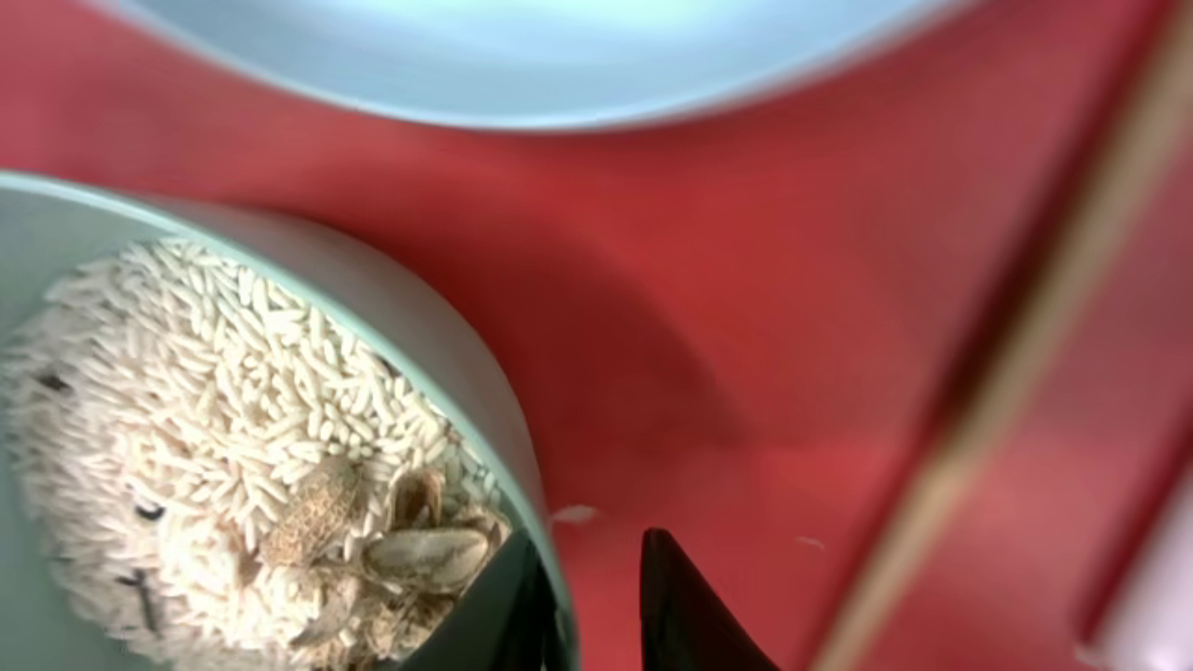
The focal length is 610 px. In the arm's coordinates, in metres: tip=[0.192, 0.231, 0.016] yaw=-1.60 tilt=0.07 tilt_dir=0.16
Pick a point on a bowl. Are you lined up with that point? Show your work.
Bowl: pixel (68, 222)
Where the gripper would land: (592, 466)
Error right in the picture ≈ -0.088 m
Error up in the picture ≈ 0.047 m
Picture right, in the arm's axes = (cos(yaw), sin(yaw)) = (cos(-1.60), sin(-1.60)) = (-0.029, -1.000)
Picture up, in the arm's axes = (-sin(yaw), cos(yaw)) = (1.000, -0.029)
Move = error right × picture right + error up × picture up = -0.088 × (-0.029, -1.000) + 0.047 × (1.000, -0.029) = (0.050, 0.087) m
Goal = tip + move = (0.192, 0.231) + (0.050, 0.087) = (0.242, 0.318) m
Distance to move = √(0.050² + 0.087²) = 0.100 m
Lined up (within 0.02 m)? 0.100 ≥ 0.02, so no
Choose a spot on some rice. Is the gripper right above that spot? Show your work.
Rice: pixel (192, 384)
Where the gripper would land: (592, 466)
Error right in the picture ≈ -0.074 m
Error up in the picture ≈ 0.018 m
Picture right, in the arm's axes = (cos(yaw), sin(yaw)) = (cos(-1.60), sin(-1.60)) = (-0.029, -1.000)
Picture up, in the arm's axes = (-sin(yaw), cos(yaw)) = (1.000, -0.029)
Move = error right × picture right + error up × picture up = -0.074 × (-0.029, -1.000) + 0.018 × (1.000, -0.029) = (0.020, 0.073) m
Goal = tip + move = (0.192, 0.231) + (0.020, 0.073) = (0.212, 0.304) m
Distance to move = √(0.020² + 0.073²) = 0.076 m
Lined up (within 0.02 m)? 0.076 ≥ 0.02, so no
